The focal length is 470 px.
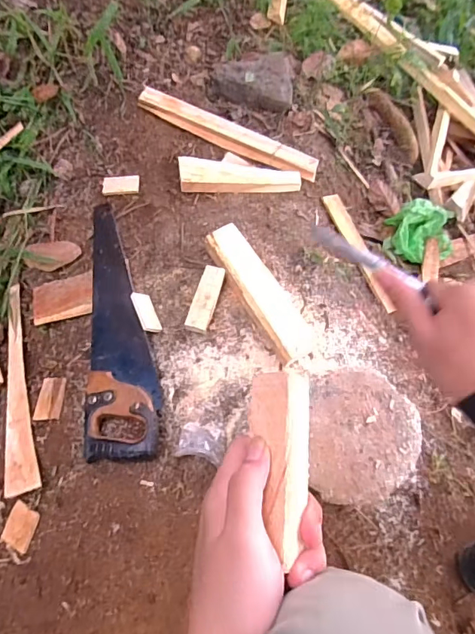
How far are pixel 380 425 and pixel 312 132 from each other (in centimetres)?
75.8

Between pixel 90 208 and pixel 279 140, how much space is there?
43.2 cm

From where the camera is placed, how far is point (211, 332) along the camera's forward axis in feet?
2.62

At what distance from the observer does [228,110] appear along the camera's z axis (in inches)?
41.03

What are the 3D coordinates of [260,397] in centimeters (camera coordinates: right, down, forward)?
(1.6, 5.4, 30.7)

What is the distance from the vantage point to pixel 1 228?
3.213 ft

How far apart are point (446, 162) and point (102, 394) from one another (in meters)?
1.19

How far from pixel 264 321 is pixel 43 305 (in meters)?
0.42

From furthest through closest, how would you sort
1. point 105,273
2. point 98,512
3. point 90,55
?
point 90,55
point 105,273
point 98,512

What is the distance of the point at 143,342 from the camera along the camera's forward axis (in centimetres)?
78.2

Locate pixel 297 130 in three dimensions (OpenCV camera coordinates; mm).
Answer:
(137, -422, 1055)

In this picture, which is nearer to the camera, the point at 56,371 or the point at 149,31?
the point at 56,371

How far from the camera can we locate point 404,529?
736mm

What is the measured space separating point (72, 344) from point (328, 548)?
543mm

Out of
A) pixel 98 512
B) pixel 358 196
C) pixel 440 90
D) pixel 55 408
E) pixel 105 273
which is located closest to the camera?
pixel 98 512

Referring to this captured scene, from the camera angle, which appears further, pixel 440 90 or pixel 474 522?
pixel 440 90

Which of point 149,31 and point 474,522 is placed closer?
point 474,522

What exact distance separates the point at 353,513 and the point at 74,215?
29.58 inches

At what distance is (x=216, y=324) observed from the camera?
0.81m

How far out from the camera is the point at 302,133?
105.3 cm

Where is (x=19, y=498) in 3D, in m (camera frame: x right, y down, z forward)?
(-0.344, 0.287, 0.745)

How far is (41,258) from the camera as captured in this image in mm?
926

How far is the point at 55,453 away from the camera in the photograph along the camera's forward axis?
0.75 meters
